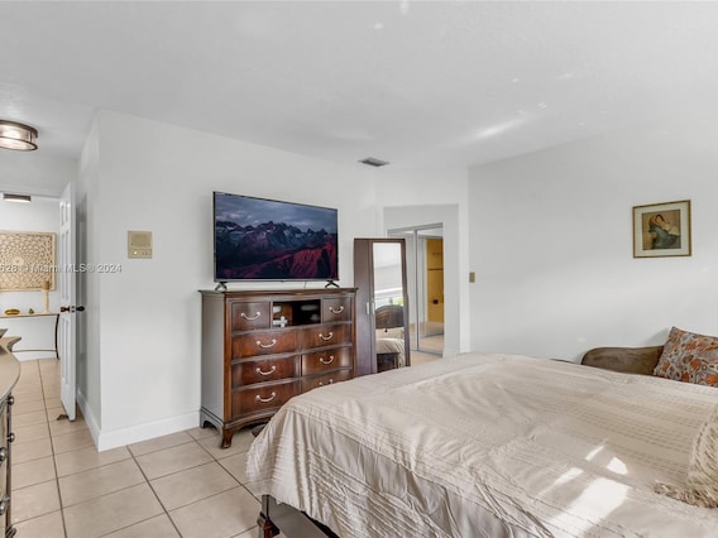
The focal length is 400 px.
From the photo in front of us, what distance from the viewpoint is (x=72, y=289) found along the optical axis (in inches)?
132

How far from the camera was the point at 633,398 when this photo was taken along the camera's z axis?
165 cm

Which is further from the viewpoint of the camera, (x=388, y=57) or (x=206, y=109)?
(x=206, y=109)

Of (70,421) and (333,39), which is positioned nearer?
(333,39)

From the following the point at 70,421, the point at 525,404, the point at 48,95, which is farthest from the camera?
the point at 70,421

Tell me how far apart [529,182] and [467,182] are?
2.49 feet

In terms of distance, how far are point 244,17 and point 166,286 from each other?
2.11 metres

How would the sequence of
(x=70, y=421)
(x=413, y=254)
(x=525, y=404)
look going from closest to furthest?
(x=525, y=404)
(x=70, y=421)
(x=413, y=254)

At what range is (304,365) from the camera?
331 centimetres

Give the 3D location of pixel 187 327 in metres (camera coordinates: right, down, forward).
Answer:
(-1.41, 0.48, 3.28)

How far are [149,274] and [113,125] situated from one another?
1.13 metres

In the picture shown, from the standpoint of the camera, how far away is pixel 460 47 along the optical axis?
2.13m

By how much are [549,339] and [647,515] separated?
3.26 m

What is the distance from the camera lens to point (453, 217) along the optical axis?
5.22m

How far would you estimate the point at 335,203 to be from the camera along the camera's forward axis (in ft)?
14.1

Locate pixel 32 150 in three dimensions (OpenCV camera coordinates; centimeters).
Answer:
(-302, -109, 370)

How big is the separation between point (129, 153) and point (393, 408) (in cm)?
278

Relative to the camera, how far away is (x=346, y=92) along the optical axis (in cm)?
268

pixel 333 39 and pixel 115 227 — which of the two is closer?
pixel 333 39

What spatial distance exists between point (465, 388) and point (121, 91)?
111 inches

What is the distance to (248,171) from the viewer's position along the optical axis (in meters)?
3.66

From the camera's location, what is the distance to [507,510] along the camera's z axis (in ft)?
3.07

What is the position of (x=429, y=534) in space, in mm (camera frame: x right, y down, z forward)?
(191, 721, 1072)
